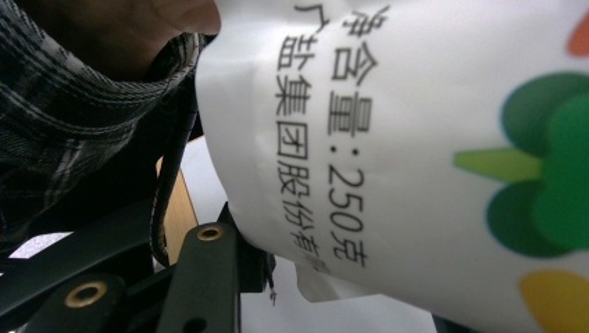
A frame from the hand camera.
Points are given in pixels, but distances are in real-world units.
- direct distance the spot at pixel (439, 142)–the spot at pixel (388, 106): 0.4 inches
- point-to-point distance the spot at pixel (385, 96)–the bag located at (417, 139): 0.3 inches
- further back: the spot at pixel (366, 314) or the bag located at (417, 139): The spot at pixel (366, 314)
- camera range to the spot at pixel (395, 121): 1.8 inches
